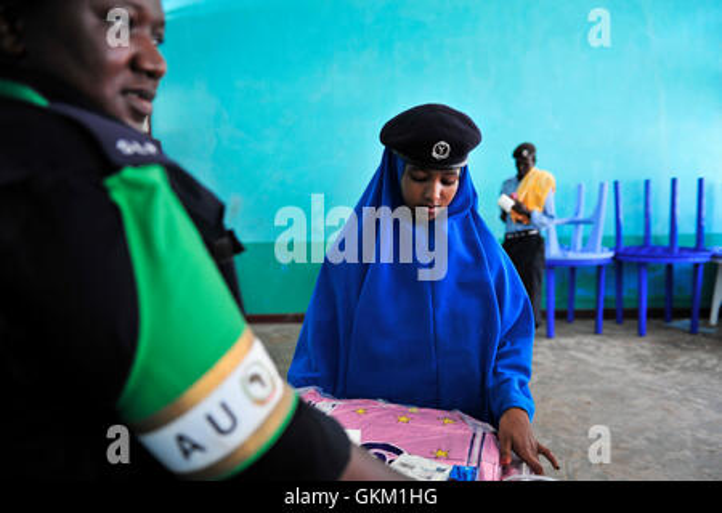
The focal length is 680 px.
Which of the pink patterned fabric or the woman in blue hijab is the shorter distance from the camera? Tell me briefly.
the pink patterned fabric
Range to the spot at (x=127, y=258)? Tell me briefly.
0.76 m or so.
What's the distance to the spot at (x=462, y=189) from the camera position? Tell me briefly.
Roughly 1.79 m.
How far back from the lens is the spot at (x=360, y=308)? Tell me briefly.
Approximately 1.69 m.
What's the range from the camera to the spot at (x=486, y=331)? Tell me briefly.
1.66 m, roughly.
